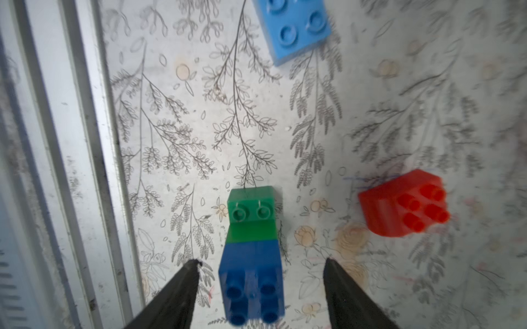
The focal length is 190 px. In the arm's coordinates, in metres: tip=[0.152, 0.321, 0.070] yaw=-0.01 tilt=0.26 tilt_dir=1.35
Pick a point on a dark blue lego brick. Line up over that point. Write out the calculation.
Dark blue lego brick: pixel (251, 281)
Spot straight below the gripper: (262, 269)
Gap right in the image: about -0.005 m
Gap up in the image: about 0.000 m
Image right, in the arm's axes = (cos(yaw), sin(yaw)) = (cos(-0.01), sin(-0.01)) = (1.000, -0.010)
Image up, in the arm's axes = (-sin(yaw), cos(yaw)) = (0.010, 1.000)
Move = gap right * image right + gap up * image up = -0.005 * (1.000, -0.010) + 0.000 * (0.010, 1.000) = (-0.005, 0.000) m
Goal = tip + move = (0.152, 0.321) + (-0.005, 0.000) = (0.147, 0.321) m
Length of the move = sqrt((-0.005)^2 + 0.000^2) = 0.005 m
Lined up before moving (within 0.02 m)? 0.005 < 0.02, so yes
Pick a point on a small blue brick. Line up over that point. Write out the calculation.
Small blue brick: pixel (293, 21)
Spot straight below the gripper: (262, 269)
Gap right in the image: about 0.018 m
Gap up in the image: about 0.118 m
Image right, in the arm's axes = (cos(yaw), sin(yaw)) = (cos(-0.01), sin(-0.01)) = (1.000, -0.010)
Image up, in the arm's axes = (-sin(yaw), cos(yaw)) = (0.010, 1.000)
Move = gap right * image right + gap up * image up = 0.018 * (1.000, -0.010) + 0.118 * (0.010, 1.000) = (0.019, 0.118) m
Goal = tip + move = (0.152, 0.321) + (0.019, 0.118) = (0.171, 0.439) m
Length of the move = sqrt(0.019^2 + 0.118^2) = 0.120 m
Lined up before moving (within 0.02 m)? 0.120 >= 0.02, so no
